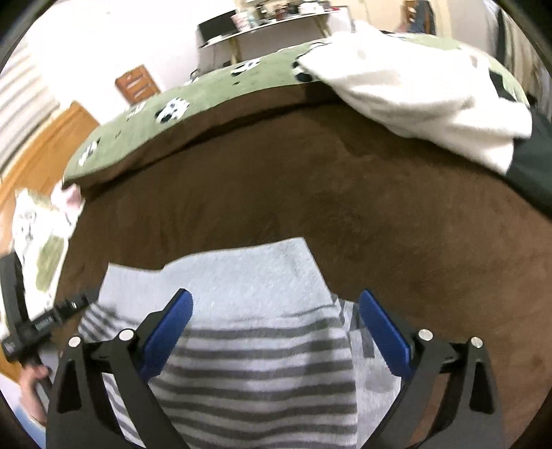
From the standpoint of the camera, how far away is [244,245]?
0.880 ft

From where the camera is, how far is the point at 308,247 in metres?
0.237

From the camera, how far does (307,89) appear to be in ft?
1.234

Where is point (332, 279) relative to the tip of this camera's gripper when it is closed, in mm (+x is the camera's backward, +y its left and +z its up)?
(-78, -58, -15)

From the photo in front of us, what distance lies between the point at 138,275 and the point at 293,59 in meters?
0.530

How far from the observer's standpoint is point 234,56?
1.167m

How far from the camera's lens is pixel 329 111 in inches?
15.11

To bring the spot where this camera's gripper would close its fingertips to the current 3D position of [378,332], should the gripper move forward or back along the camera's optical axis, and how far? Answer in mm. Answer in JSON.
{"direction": "back", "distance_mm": 47}

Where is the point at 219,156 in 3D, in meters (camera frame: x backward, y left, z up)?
(-0.414, 0.115, 0.152)

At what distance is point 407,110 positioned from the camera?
0.217m

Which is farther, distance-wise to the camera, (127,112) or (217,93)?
(127,112)

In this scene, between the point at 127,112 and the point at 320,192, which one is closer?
the point at 320,192

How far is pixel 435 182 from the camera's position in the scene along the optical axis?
22.4 cm

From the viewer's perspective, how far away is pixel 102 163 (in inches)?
19.45

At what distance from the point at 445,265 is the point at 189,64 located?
2.125 metres

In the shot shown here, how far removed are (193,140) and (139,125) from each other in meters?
0.211

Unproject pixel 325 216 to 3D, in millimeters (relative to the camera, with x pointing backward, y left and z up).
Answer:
(-253, -62, 16)

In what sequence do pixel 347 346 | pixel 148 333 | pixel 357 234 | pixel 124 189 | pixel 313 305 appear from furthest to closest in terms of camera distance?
1. pixel 124 189
2. pixel 357 234
3. pixel 313 305
4. pixel 347 346
5. pixel 148 333

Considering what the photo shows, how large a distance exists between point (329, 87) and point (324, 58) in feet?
0.219

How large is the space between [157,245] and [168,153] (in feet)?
1.011

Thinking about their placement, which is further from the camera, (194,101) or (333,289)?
(194,101)

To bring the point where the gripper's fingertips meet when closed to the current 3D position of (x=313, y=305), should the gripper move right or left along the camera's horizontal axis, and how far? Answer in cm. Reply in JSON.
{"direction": "right", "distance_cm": 3.2}

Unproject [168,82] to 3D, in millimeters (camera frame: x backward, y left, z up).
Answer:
(-1427, 990, 1365)

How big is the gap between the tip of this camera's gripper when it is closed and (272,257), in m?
0.069

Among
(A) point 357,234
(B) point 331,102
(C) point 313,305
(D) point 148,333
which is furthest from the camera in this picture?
(B) point 331,102

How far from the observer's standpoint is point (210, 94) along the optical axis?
42.6cm

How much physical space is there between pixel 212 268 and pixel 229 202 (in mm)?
149
